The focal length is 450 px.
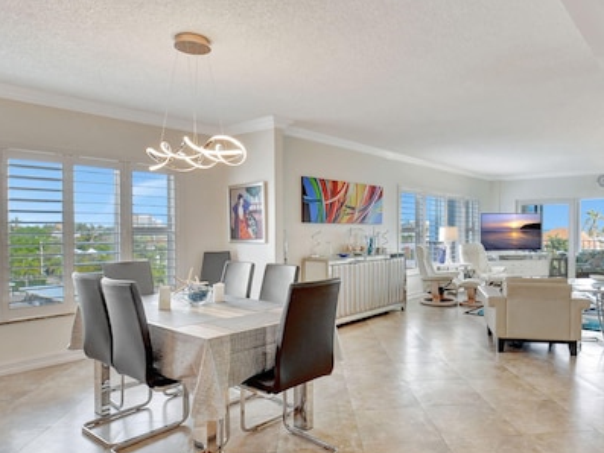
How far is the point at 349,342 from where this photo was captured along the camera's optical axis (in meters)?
4.86

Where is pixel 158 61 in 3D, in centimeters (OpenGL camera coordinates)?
(-102, 120, -346)

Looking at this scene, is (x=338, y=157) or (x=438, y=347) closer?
(x=438, y=347)

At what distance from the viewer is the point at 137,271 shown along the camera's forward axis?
4143 millimetres

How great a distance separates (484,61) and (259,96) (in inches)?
80.9

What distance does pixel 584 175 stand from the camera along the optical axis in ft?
28.8

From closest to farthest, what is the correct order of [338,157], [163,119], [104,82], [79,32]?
[79,32]
[104,82]
[163,119]
[338,157]

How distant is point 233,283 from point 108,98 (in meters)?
2.10

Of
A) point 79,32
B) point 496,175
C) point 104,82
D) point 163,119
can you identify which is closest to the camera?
point 79,32

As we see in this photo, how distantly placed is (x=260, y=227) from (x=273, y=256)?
1.19 feet

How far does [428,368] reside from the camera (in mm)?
3867

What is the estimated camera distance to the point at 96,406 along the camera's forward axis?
10.6 ft

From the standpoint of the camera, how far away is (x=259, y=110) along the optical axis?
4.76m

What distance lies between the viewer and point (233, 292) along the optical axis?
13.3ft

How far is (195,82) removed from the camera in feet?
13.0

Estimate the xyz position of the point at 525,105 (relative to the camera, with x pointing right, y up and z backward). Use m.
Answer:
(2.21, 1.19, -4.15)

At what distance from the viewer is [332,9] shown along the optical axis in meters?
2.50

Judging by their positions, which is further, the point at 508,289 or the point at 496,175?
the point at 496,175

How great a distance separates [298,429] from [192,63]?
2703mm

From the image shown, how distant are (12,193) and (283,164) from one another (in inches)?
104

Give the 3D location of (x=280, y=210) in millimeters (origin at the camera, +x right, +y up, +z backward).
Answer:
(-213, 177, -5173)

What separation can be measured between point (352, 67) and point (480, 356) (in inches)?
116

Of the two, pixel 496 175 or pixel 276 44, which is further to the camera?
pixel 496 175
